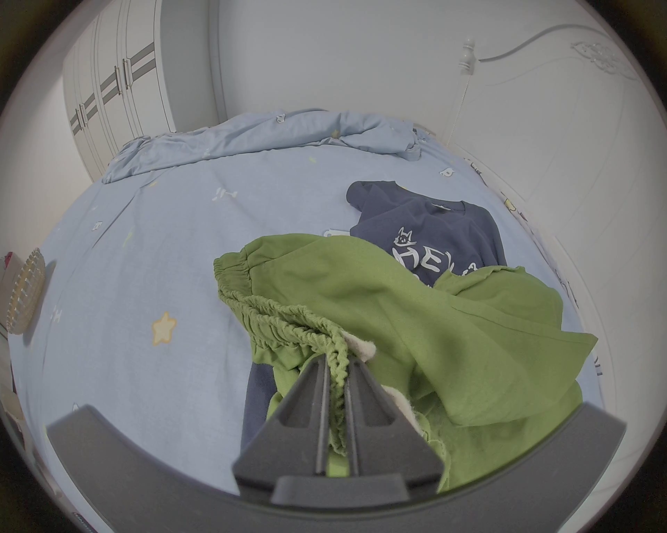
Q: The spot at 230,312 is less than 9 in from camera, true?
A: Yes
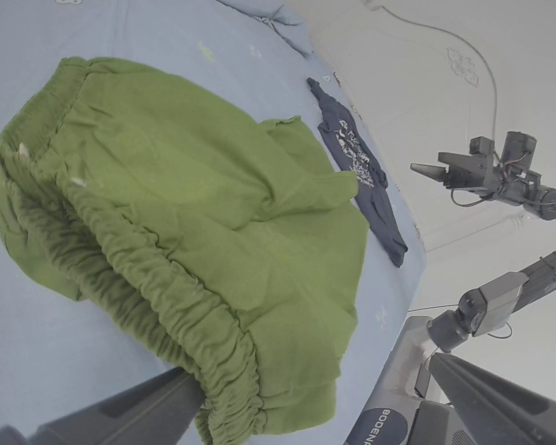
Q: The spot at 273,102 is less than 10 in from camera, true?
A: No
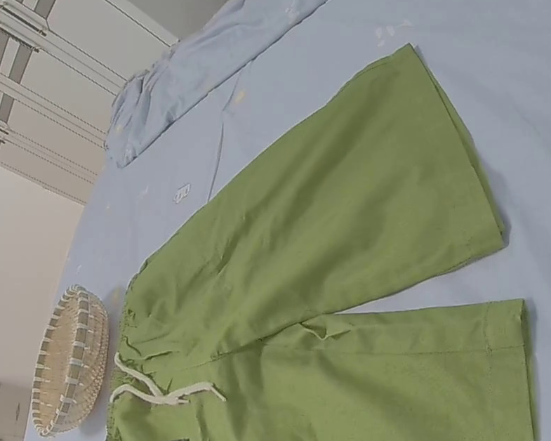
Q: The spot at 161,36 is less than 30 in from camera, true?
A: No
